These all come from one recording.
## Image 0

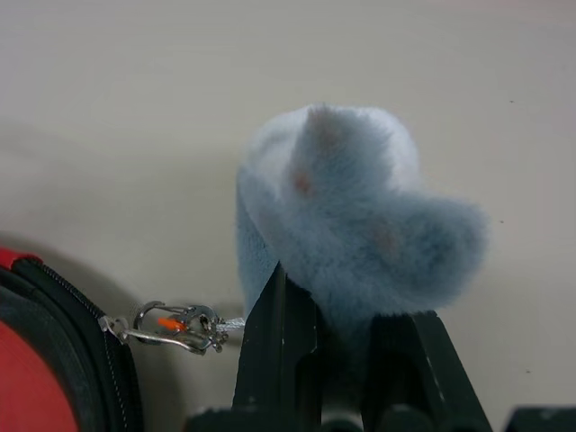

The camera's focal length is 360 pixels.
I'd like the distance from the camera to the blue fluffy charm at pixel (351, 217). Approx. 5.9 centimetres.
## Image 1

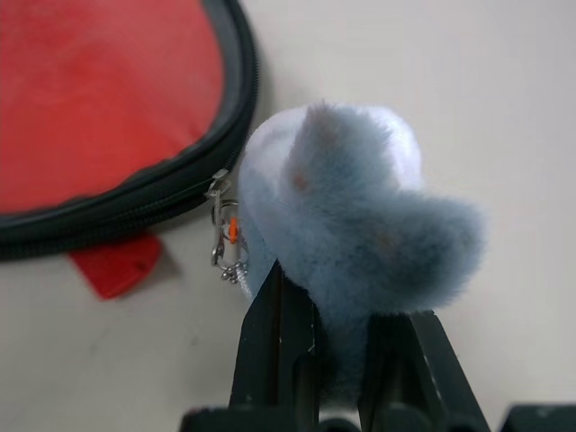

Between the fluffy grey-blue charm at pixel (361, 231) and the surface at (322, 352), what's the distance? Approx. 2.3 centimetres.
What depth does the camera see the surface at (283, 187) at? Approx. 6.7 centimetres.
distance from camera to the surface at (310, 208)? Approx. 6.2 centimetres.
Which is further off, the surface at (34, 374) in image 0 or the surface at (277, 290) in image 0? The surface at (34, 374) in image 0.
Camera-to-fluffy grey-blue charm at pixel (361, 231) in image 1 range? Approx. 5.8 centimetres.
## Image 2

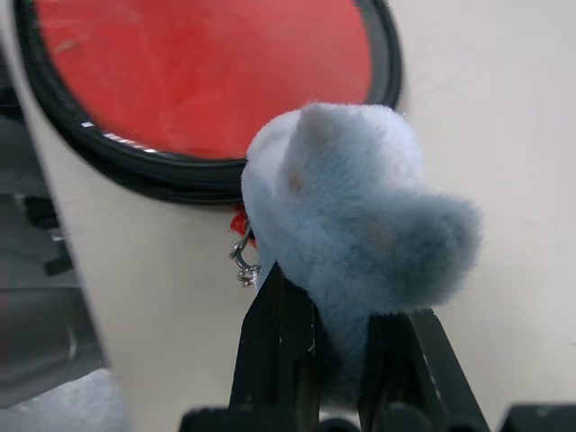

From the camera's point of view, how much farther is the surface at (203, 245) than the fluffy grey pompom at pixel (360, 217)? Approx. 9.0 centimetres.
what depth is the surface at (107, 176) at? Approx. 14.6 centimetres.
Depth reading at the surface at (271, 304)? Approx. 6.6 centimetres.
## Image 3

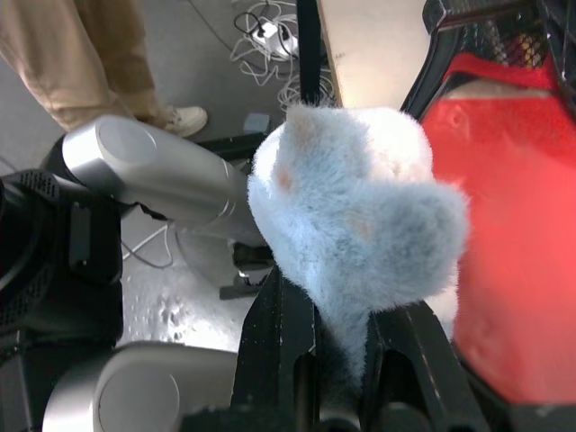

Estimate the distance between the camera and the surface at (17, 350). Approx. 22.2 centimetres.
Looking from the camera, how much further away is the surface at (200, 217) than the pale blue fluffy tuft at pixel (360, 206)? Approx. 35.6 centimetres.
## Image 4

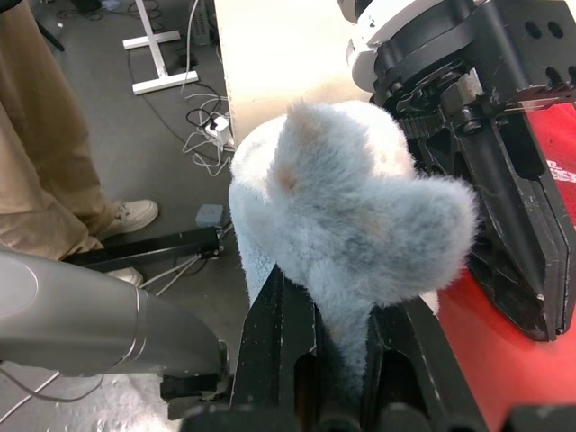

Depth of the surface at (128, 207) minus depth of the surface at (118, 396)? Approx. 24.0 centimetres.
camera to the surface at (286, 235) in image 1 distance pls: Approx. 6.7 centimetres.
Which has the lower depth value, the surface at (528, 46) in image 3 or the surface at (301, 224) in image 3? The surface at (301, 224) in image 3.
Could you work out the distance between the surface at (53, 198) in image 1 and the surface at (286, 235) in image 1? Approx. 9.7 centimetres.
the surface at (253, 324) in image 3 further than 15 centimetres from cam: No.
